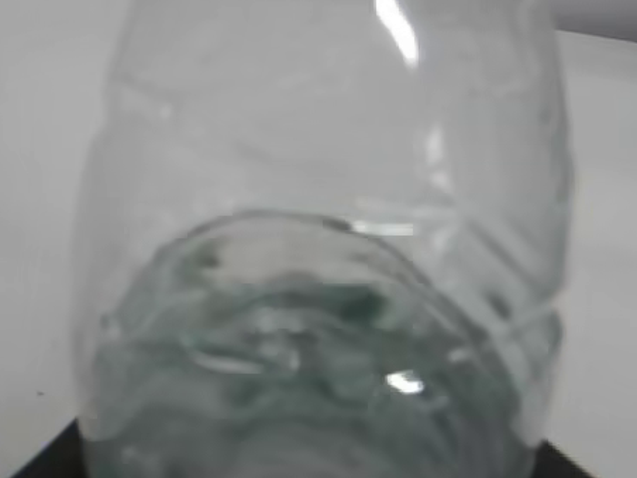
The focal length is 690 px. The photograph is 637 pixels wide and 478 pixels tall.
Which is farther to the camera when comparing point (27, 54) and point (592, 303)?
point (27, 54)

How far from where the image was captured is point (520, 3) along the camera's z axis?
0.617 meters

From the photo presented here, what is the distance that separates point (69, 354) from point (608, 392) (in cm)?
16.8

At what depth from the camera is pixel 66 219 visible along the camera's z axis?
27.4cm

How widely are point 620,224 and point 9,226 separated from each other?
263 millimetres

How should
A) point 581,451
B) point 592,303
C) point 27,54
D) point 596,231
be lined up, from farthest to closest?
point 27,54
point 596,231
point 592,303
point 581,451

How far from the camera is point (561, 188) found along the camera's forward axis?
0.351 meters

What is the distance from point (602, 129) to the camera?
420 mm

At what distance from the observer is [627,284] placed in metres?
0.282

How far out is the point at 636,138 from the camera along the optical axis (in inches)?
16.27

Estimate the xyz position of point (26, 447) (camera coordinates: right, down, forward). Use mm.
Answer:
(-76, 54, 177)

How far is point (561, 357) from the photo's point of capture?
0.238m

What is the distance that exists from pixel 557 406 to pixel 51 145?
24.7cm

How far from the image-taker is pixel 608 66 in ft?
1.737

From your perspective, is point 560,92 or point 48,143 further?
point 560,92

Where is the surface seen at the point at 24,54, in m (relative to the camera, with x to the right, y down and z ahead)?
(-0.184, -0.116, 0.427)

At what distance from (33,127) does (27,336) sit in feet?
0.530

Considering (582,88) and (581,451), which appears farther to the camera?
(582,88)

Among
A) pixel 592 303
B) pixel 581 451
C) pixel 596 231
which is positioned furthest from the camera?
pixel 596 231

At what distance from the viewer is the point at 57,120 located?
35.1cm

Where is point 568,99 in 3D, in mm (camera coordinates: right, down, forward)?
(160, -90, 459)

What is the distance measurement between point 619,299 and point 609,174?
0.117 meters

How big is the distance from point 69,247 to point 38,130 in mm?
108
